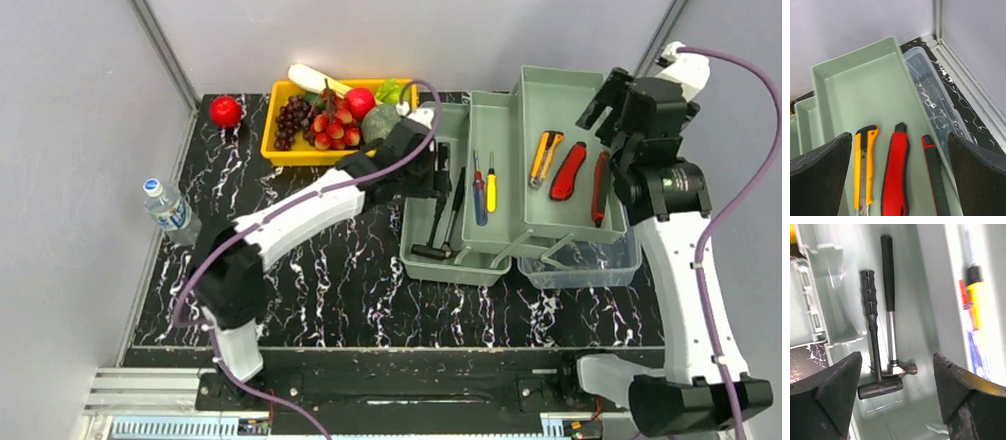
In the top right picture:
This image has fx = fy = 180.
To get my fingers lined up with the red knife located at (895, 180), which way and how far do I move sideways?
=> left: 0.008m
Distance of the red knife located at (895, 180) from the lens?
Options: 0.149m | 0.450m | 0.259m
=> 0.259m
